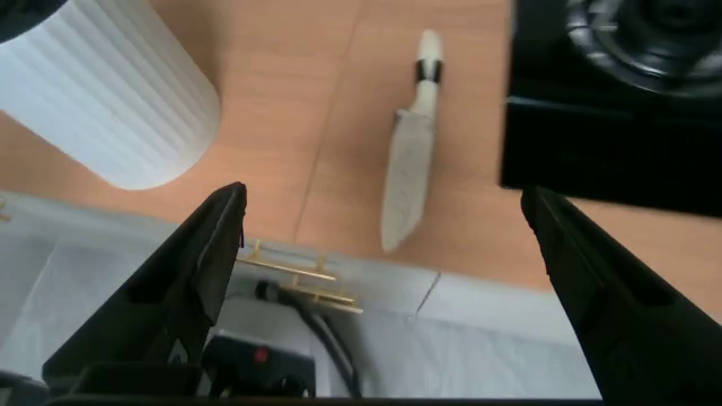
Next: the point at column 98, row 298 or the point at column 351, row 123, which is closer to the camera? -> The point at column 351, row 123 is in front.
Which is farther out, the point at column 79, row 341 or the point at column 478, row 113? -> The point at column 478, row 113 is deeper.
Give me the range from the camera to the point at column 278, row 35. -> The point at column 278, row 35 sits about 49.8 cm away.
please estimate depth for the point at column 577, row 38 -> Approximately 46.0 cm.
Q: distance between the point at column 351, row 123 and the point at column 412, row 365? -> Estimated: 87.5 cm.
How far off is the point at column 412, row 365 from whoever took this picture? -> The point at column 412, row 365 sits about 107.7 cm away.
